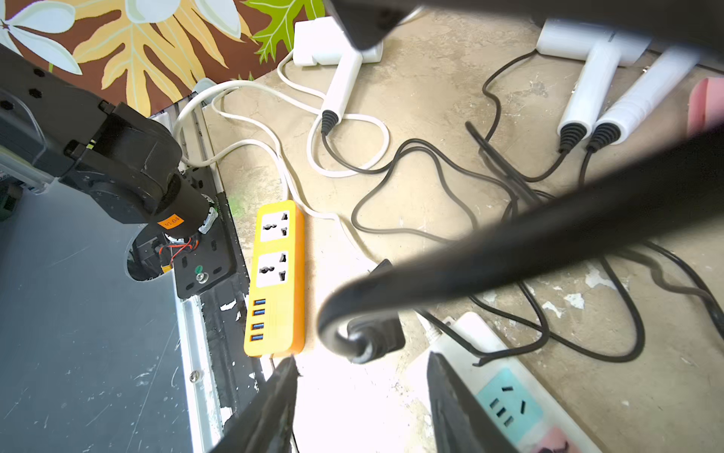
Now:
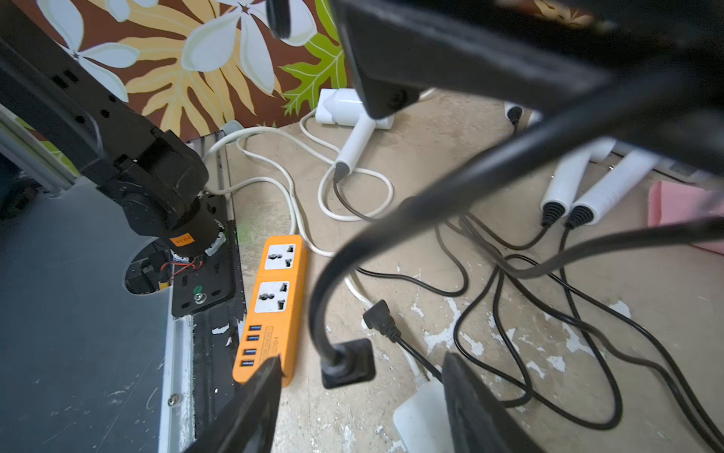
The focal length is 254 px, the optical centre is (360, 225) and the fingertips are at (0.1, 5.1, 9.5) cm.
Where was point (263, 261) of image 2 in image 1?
[258, 233]
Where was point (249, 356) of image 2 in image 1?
[258, 330]
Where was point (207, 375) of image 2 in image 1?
[223, 349]
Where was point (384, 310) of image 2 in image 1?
[388, 270]
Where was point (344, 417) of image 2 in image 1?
[358, 374]
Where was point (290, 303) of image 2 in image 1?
[292, 274]
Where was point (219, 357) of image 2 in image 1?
[231, 332]
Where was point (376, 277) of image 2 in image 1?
[378, 234]
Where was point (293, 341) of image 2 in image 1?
[300, 310]
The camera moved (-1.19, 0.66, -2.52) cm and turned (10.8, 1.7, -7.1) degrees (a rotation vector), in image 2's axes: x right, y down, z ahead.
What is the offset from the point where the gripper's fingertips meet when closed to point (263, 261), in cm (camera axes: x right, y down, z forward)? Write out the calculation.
In image 1: (258, 233)
Lens distortion: small
With the camera's turn undone = (258, 233) rotated by (-10.8, -1.7, 7.1) degrees = (244, 268)
Disparity in x = 244 - 263 = -19 px
Pixels from centre = 244 - 360 = -116 px
Depth = (focal length × move right - pixels from centre × move ahead) / disparity = (254 × (-1.19) - (-116) × (-2.52)) / (-19) = (-302.26 - 292.32) / (-19) = -594.58 / (-19) = 31.3 cm
Right of the camera ≈ -11.9 cm
Down from the camera ≈ 4.1 cm
From the fingertips = (right, down, depth) - fingertips = (-11.9, 4.1, 31.3) - (0.1, 5.1, 9.5) = (-12.0, -1.0, 21.8) cm
Between the fingers? no
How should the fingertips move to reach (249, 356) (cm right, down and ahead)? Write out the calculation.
In image 1: (258, 330)
Lens distortion: small, but non-square pixels can throw off triangulation
Depth ≈ 24.6 cm
Right of the camera ≈ -10.7 cm
Down from the camera ≈ 11.8 cm
From the fingertips = (right, down, depth) - fingertips = (-10.7, 11.8, 24.6) - (0.1, 5.1, 9.5) = (-10.8, 6.7, 15.1) cm
Between the fingers? no
